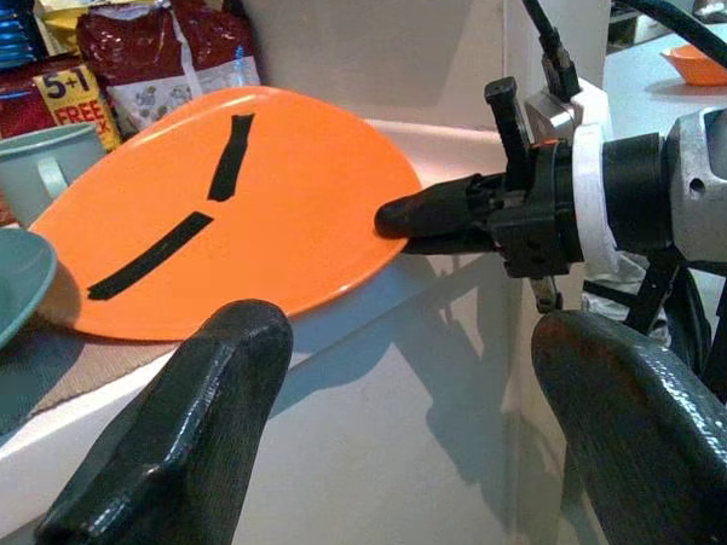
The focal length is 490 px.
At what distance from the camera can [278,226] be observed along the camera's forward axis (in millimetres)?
294

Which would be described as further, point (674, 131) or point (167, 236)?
point (167, 236)

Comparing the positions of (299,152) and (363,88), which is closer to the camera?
(299,152)

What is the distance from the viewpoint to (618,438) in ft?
0.238

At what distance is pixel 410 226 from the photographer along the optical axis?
9.42 inches

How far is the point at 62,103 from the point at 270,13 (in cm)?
22.6

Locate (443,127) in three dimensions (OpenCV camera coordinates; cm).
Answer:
(6.3, -11.4, 38.8)

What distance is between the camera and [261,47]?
56.5 centimetres

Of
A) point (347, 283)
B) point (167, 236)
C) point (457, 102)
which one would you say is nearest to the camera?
point (347, 283)

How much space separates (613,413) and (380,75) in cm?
39.9

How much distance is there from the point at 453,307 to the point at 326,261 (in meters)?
0.132

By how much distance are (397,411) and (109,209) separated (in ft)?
0.797

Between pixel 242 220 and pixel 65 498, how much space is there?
256 millimetres

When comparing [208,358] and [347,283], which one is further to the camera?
[347,283]

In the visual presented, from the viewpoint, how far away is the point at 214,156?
0.348 m

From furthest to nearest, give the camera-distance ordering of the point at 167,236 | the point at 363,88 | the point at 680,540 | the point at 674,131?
the point at 363,88 → the point at 167,236 → the point at 674,131 → the point at 680,540

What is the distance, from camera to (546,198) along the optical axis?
190 mm

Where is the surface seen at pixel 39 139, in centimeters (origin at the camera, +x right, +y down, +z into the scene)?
(-26.0, -10.7, 39.8)

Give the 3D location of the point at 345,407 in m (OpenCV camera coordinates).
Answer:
(-0.012, 0.090, 0.328)

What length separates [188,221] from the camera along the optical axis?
1.019 ft

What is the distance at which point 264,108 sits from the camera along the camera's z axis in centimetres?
36.1

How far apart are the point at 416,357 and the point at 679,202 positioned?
0.709 feet

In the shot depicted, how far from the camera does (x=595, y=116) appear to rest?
8.78 inches
